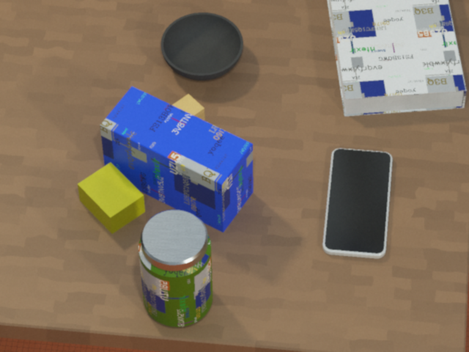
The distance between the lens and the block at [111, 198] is 2.02 m.
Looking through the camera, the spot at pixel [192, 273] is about 1.88 m away.
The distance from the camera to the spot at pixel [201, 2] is 2.23 m.
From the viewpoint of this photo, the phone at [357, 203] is 2.04 m away.
